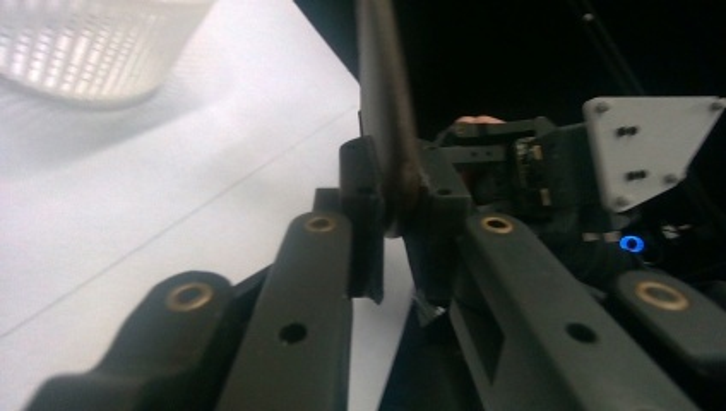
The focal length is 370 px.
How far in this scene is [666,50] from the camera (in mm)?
967

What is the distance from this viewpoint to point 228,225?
0.27 meters

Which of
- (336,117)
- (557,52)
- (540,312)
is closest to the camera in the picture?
(540,312)

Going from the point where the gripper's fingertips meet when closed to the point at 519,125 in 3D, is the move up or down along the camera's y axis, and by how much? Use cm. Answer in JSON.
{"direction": "up", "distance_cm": 4.5}

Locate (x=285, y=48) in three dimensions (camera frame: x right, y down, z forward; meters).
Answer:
(-0.096, -0.193, 0.456)

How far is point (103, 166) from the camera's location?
22.7 centimetres

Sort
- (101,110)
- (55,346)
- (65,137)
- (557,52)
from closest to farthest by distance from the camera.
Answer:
(55,346), (65,137), (101,110), (557,52)

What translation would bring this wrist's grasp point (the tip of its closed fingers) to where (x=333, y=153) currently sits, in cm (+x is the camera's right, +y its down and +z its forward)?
(-3.8, -5.4, 31.0)

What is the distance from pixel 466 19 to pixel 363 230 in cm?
111.9

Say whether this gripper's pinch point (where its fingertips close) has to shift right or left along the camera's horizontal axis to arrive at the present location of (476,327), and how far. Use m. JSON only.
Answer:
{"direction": "right", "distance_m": 0.019}

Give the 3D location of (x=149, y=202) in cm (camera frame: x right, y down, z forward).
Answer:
(-13.6, -0.2, 23.7)

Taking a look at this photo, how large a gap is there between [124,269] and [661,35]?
1.27 m

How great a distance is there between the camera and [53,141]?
21.3cm

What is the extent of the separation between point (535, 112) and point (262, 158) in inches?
39.67

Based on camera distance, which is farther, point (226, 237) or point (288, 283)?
point (226, 237)

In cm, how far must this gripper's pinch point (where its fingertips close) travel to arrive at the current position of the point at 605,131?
14.1

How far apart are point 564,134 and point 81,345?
27.1 centimetres

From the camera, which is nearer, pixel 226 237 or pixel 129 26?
pixel 129 26

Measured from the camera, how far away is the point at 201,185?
271mm

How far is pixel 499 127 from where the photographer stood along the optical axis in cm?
22.7

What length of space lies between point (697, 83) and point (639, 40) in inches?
7.53

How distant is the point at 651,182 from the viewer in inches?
7.22

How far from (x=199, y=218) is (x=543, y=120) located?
23.6cm

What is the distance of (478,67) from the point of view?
1.08m

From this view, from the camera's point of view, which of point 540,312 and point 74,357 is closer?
point 540,312

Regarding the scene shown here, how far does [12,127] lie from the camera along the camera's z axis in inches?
7.95

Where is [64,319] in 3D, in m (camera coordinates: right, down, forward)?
(-0.144, 0.055, 0.177)
